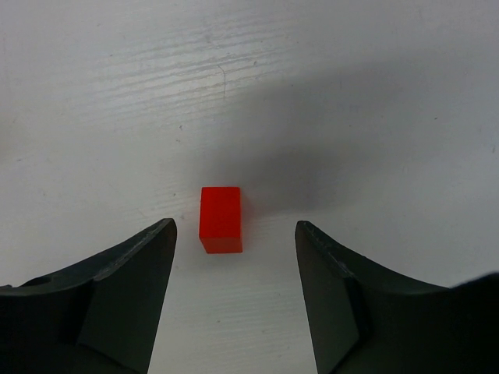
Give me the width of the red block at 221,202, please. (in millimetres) 24
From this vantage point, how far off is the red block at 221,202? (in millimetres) 188
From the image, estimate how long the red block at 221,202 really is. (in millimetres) 44
